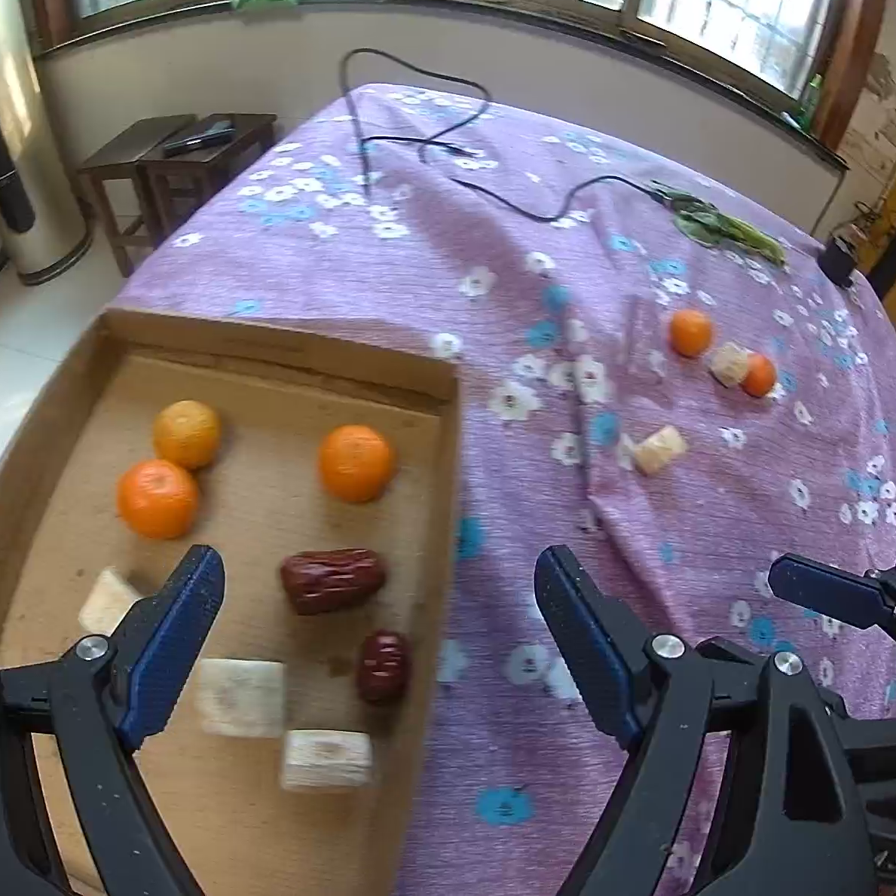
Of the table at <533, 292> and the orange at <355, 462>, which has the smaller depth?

the orange

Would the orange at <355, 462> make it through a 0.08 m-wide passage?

yes

